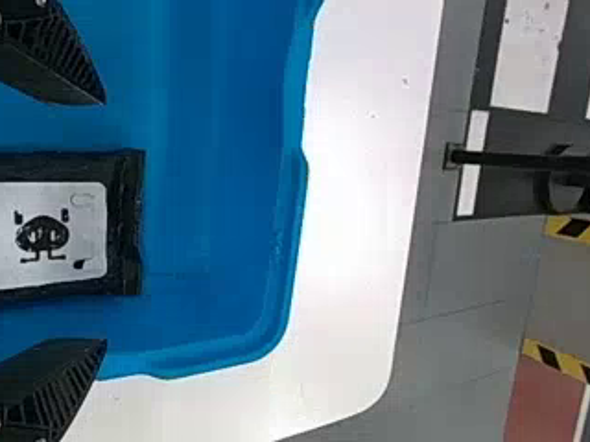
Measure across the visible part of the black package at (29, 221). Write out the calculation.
Physical size ≈ 7.6 cm
Endpoints: (28, 154), (32, 298)
Apparent size = √((32 − 28)² + (298 − 154)²) = 144 px
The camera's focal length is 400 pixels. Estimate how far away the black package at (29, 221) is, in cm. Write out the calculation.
Distance = focal length × physical size ÷ apparent size = 400 × 7.6 ÷ 144 = 21.1 cm
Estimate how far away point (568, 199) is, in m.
1.89
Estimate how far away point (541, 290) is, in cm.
192.4
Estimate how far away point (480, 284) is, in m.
1.76
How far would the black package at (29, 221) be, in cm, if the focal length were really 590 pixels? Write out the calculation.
Distance = focal length × physical size ÷ apparent size = 590 × 7.6 ÷ 144 = 31.1 cm
